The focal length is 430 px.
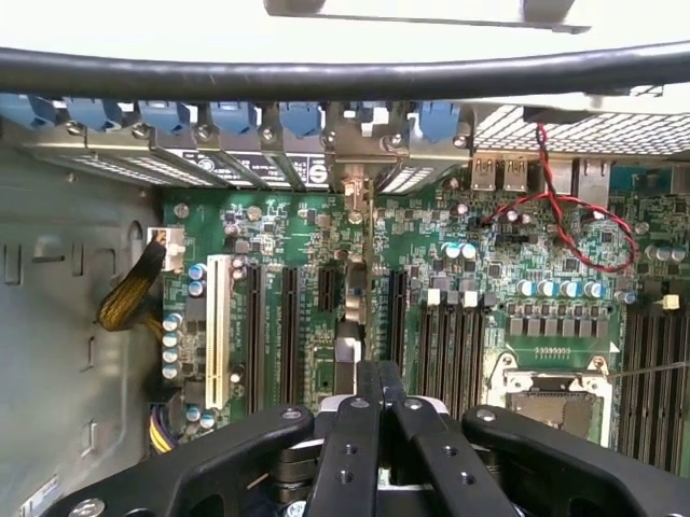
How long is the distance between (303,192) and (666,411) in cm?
25.6

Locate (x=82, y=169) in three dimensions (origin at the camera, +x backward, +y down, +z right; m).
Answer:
(-0.169, -0.038, -0.105)

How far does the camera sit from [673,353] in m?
0.253

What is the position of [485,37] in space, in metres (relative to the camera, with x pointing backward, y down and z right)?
(-0.091, -0.049, 0.031)

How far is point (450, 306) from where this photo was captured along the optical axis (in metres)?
0.234

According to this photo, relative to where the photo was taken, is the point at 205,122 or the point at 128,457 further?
the point at 128,457

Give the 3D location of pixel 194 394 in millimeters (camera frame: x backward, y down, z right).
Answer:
(-244, 76, -86)

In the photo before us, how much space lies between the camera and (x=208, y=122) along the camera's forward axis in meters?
0.132

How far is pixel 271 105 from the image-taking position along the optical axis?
0.429 feet

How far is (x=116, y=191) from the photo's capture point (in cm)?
20.6

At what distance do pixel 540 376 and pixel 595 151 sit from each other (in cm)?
12.8

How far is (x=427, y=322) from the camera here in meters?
0.247

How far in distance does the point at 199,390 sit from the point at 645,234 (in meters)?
0.278

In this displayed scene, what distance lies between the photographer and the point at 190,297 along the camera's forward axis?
24.2 cm

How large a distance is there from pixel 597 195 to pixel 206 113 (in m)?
0.195

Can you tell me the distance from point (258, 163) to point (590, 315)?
0.212 m

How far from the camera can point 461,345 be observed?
0.811 ft

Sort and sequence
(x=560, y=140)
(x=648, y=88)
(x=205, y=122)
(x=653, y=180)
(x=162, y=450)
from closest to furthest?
(x=648, y=88) < (x=205, y=122) < (x=560, y=140) < (x=162, y=450) < (x=653, y=180)

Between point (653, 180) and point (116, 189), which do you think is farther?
point (653, 180)

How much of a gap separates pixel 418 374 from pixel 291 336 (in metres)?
0.078

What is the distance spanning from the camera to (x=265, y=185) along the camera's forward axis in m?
0.230

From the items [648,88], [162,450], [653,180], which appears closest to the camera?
[648,88]

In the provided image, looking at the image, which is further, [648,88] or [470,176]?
[470,176]
